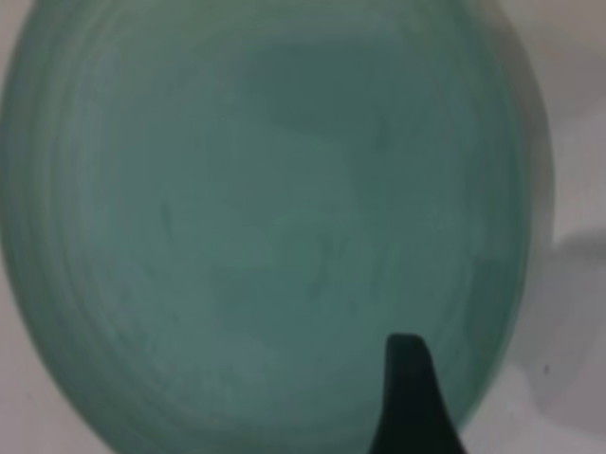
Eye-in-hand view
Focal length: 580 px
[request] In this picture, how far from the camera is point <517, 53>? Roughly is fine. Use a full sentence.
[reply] Point <517, 53> lies at roughly 16 cm from the camera.
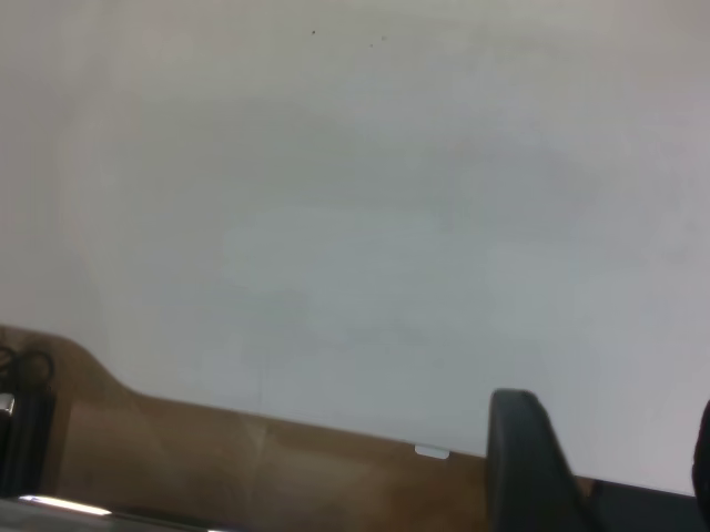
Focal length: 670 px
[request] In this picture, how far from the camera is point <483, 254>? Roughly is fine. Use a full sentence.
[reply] Point <483, 254> lies at roughly 42 cm from the camera.
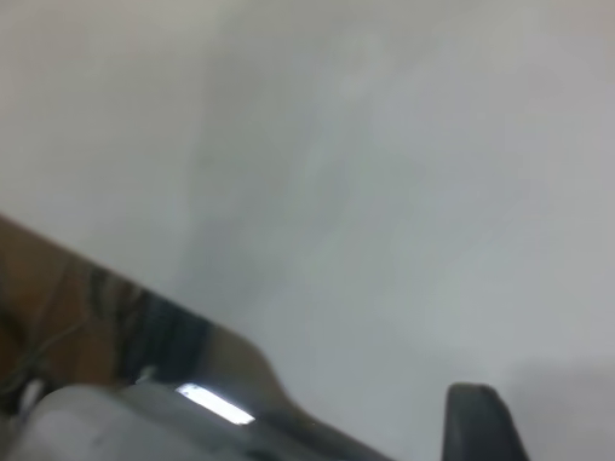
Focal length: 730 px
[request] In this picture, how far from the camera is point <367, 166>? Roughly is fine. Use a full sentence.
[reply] Point <367, 166> lies at roughly 49 cm from the camera.
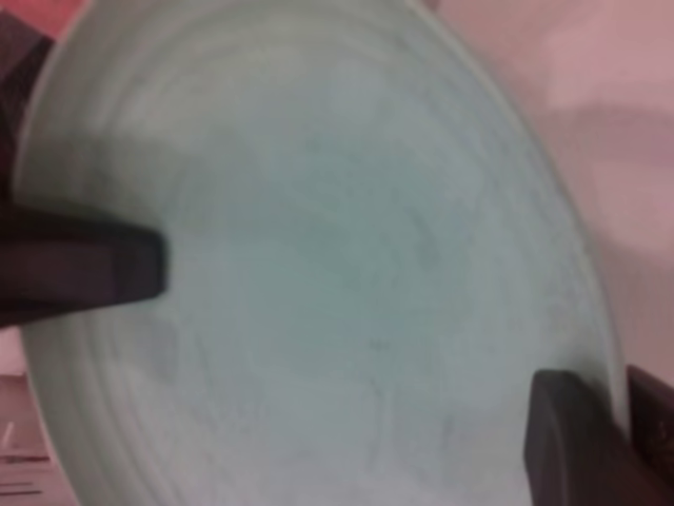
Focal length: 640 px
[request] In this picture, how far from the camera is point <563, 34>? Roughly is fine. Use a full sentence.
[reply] Point <563, 34> lies at roughly 25 cm from the camera.
